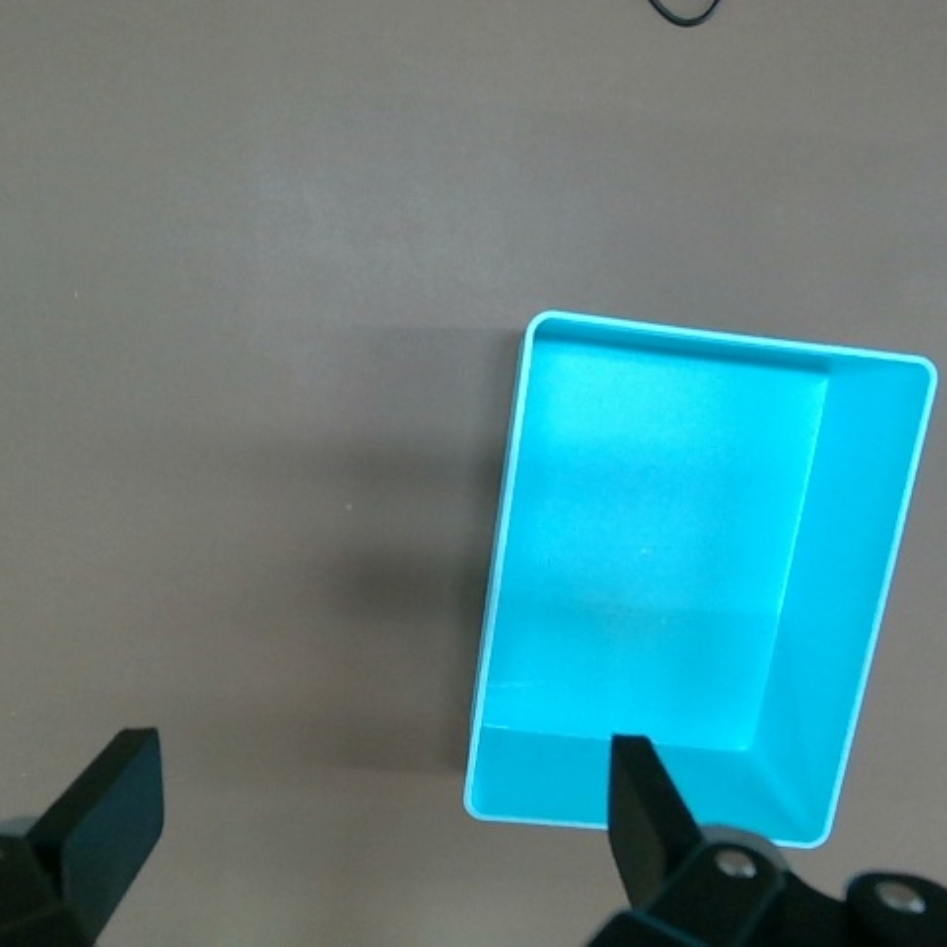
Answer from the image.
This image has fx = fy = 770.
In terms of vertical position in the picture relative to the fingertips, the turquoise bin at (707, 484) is further up.
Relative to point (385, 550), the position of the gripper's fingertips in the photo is lower.
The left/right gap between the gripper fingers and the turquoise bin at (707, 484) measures 20.4 cm right.
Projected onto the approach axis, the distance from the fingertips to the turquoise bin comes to 38.4 cm.
